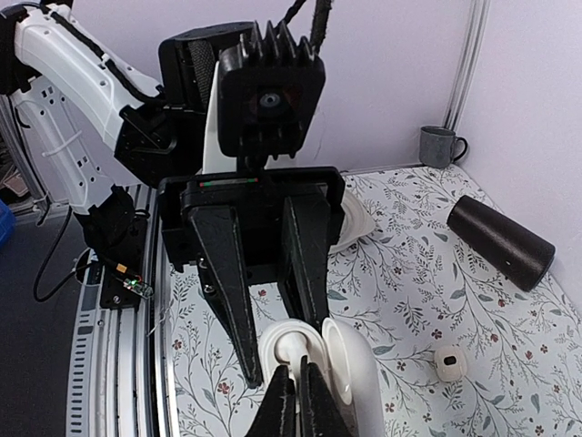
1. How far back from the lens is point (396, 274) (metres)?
Roughly 0.488 meters
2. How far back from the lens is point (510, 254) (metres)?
Roughly 0.438 meters
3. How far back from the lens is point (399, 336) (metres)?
Roughly 0.407 meters
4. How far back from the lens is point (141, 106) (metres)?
Roughly 0.227 meters
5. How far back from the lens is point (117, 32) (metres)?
Roughly 0.421 meters
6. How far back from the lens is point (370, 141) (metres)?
Roughly 0.718 meters
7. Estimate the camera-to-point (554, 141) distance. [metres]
Roughly 0.432 meters
